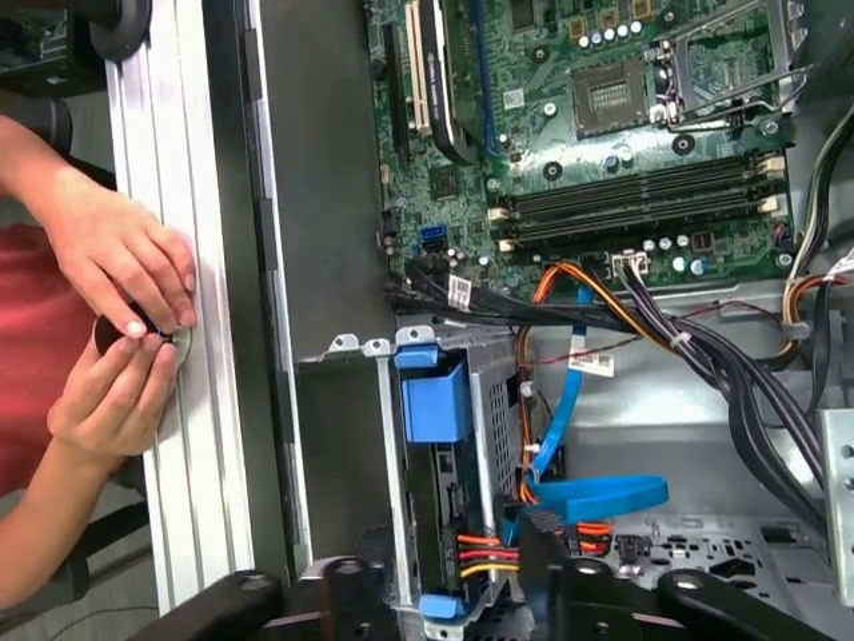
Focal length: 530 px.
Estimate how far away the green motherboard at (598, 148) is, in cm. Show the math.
Real size: about 24.7 cm
Edge pixels: (379, 148), (785, 148)
Size in pixels = 785 - 379 = 406 px
Distance = focal length * real size / size in pixels = 530 * 24.7 / 406 = 32.2 cm
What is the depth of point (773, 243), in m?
0.29
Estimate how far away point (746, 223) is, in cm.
29.4
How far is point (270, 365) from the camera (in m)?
0.23
